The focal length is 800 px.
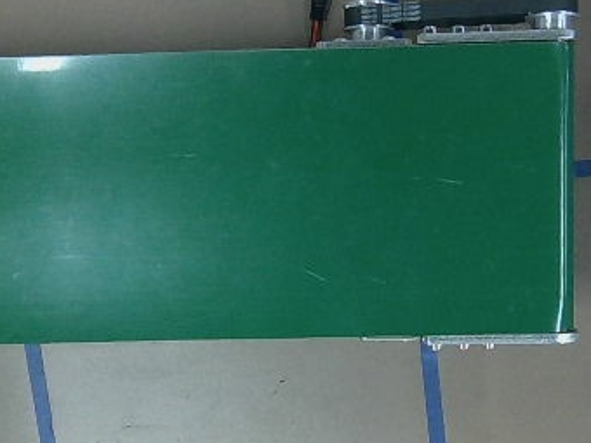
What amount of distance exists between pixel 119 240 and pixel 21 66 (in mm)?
101

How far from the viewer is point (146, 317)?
1.431ft

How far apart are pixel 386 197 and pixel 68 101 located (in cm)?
17.1

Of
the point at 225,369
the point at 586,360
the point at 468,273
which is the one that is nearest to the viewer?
the point at 468,273

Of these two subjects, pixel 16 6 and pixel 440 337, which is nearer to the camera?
pixel 440 337

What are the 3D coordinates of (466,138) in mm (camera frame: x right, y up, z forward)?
(87, 43, 407)

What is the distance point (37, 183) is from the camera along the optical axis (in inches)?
17.40

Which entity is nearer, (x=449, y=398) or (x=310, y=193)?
(x=310, y=193)

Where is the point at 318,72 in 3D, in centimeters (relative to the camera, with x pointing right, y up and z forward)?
(1.2, 7.6, 41.5)

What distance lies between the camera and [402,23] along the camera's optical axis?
0.428 m

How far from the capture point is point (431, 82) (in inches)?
16.04

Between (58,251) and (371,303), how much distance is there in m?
0.167

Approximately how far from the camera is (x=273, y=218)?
42.4 cm

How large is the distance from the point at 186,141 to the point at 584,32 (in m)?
0.237

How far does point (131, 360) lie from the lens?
0.514 m

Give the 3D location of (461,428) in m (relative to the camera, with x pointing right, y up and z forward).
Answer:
(0.103, -0.129, 0.488)

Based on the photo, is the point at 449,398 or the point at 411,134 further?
the point at 449,398

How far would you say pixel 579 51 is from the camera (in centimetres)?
46.2

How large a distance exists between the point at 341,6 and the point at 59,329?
9.51 inches

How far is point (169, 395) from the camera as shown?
1.680ft

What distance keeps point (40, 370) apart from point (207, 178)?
7.40 inches

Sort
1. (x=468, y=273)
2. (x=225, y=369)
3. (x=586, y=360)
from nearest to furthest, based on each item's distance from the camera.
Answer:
(x=468, y=273)
(x=586, y=360)
(x=225, y=369)

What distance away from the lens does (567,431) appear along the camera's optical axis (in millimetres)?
478
